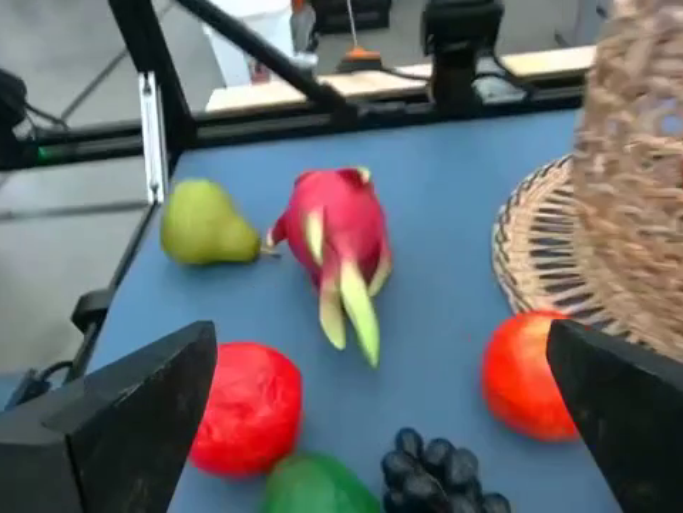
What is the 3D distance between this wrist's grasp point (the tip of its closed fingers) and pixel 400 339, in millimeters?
252

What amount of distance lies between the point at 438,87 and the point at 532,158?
0.15 metres

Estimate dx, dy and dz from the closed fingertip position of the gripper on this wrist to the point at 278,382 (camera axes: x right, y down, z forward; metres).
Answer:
(-0.047, 0.055, 0.162)

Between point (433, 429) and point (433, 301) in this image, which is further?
point (433, 301)

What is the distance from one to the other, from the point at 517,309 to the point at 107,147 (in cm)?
55.0

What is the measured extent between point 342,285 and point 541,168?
0.913ft

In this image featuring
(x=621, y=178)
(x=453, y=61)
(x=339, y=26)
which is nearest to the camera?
(x=621, y=178)

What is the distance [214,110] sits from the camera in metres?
0.64

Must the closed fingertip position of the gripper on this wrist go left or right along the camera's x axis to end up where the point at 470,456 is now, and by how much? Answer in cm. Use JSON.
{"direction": "right", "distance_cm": 6.0}

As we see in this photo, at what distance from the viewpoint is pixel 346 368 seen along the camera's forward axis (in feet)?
1.12

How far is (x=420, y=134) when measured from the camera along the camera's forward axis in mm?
564

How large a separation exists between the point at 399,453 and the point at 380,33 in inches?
126.66

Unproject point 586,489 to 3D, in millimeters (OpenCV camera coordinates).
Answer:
(142, 135, 265)

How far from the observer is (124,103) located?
2.71 metres

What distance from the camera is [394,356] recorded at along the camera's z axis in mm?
345

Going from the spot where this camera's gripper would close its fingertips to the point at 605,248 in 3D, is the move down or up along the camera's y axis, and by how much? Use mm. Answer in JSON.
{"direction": "up", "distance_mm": 24}

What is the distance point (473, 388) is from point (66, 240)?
2.02 m

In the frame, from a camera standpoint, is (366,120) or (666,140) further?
(366,120)

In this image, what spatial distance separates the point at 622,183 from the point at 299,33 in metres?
2.67

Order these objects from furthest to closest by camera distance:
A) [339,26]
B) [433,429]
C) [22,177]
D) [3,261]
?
[339,26]
[22,177]
[3,261]
[433,429]

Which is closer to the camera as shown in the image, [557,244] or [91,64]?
[557,244]

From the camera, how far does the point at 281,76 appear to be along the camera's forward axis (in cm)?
54.4

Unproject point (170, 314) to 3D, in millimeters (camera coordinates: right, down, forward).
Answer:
(-150, 50, 399)

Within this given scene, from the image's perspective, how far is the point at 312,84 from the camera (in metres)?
0.55

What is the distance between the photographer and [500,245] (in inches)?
16.05

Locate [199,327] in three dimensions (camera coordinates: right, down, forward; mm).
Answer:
(-31, 15, 99)

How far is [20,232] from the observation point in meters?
1.98
